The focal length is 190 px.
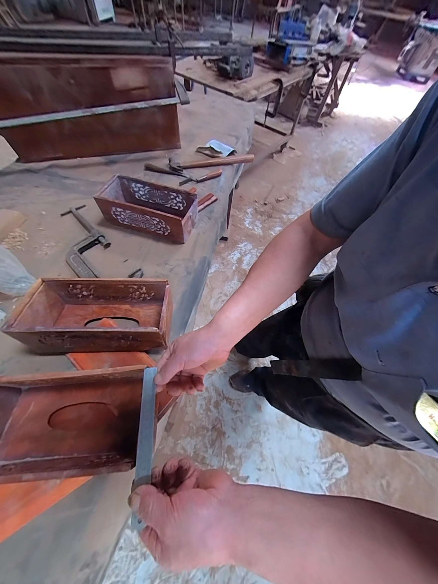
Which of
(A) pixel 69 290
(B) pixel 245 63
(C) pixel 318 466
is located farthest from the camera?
(B) pixel 245 63

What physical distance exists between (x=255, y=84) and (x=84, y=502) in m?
2.351

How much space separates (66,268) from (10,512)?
1.539ft

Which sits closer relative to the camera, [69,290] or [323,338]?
[323,338]

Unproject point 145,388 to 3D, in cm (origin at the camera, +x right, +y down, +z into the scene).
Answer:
(-11.3, 14.8, 29.2)

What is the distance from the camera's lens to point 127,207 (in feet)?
1.720

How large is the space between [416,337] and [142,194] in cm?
71.5

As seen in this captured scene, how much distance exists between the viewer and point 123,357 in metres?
0.401

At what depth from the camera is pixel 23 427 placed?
0.328 m

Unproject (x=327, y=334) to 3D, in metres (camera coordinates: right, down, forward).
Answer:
(0.181, 0.071, 0.318)

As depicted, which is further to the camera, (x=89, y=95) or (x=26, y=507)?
(x=89, y=95)

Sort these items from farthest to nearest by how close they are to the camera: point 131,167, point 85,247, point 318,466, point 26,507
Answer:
point 318,466, point 131,167, point 85,247, point 26,507

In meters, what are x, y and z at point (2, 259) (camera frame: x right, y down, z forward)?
(-0.484, -0.073, 0.424)

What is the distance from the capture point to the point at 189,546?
7.18 inches

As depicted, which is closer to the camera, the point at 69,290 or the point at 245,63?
the point at 69,290

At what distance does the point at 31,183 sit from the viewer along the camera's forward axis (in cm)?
67.8

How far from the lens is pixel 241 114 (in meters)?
1.098

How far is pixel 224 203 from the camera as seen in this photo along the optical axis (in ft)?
2.468

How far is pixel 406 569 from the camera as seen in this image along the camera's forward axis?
0.161 meters

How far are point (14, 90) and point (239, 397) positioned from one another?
1552 mm

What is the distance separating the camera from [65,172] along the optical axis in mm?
722

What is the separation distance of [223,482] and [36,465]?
0.869ft

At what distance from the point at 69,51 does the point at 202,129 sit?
575 mm
